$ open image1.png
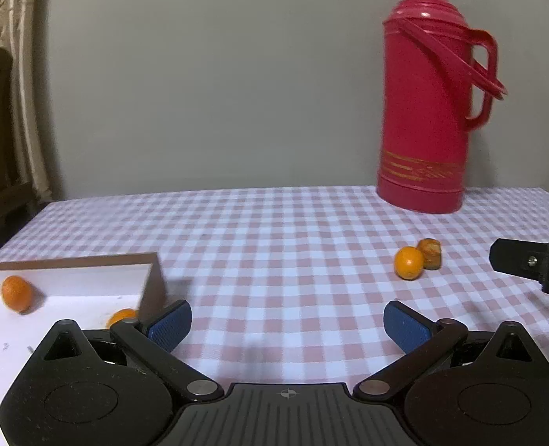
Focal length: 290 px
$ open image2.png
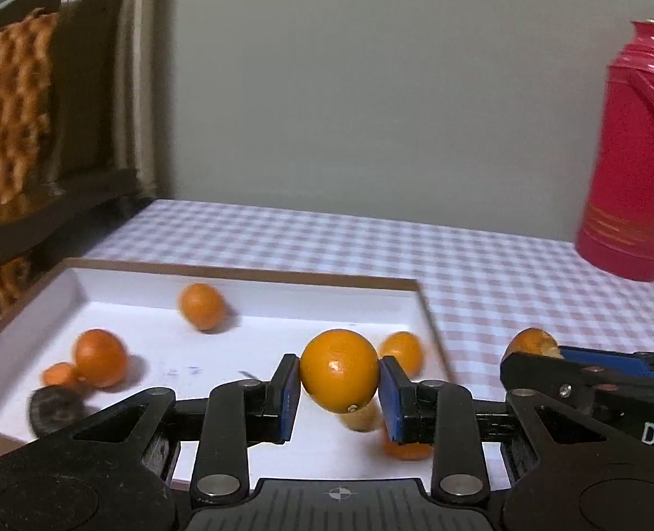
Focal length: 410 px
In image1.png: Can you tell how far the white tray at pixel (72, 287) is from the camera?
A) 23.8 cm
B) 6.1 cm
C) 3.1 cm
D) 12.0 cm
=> A) 23.8 cm
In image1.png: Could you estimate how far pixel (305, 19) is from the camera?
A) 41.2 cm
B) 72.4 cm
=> A) 41.2 cm
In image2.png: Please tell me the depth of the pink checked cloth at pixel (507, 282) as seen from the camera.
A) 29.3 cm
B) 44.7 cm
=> B) 44.7 cm
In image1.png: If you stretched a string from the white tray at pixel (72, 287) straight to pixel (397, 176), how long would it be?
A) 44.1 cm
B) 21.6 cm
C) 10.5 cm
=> A) 44.1 cm
